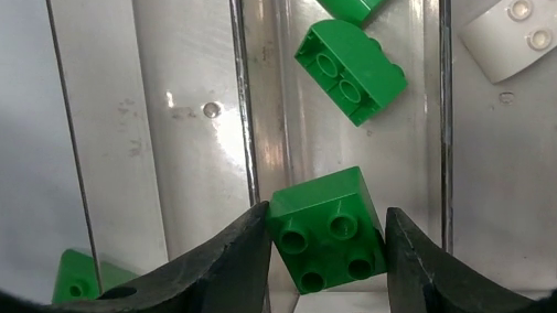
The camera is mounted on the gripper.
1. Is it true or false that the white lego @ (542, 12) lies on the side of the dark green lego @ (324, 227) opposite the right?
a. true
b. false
b.
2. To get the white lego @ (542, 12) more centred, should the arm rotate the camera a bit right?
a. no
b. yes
b.
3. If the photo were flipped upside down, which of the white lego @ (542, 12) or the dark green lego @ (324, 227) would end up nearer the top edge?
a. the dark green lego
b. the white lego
a.
